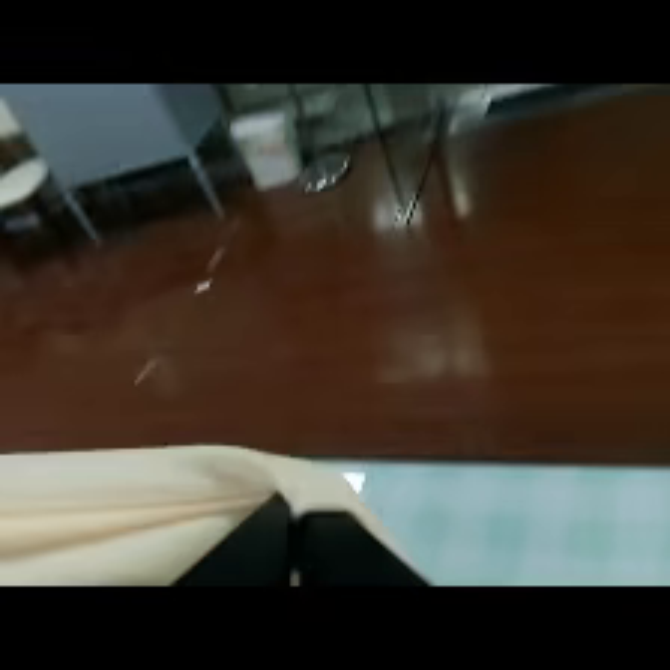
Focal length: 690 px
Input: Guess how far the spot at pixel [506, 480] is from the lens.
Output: 682 mm
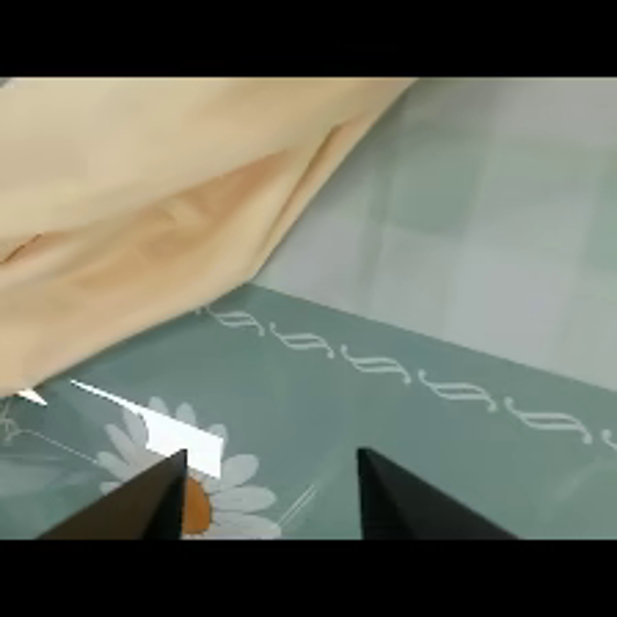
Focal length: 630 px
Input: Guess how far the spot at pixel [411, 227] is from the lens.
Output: 247 mm
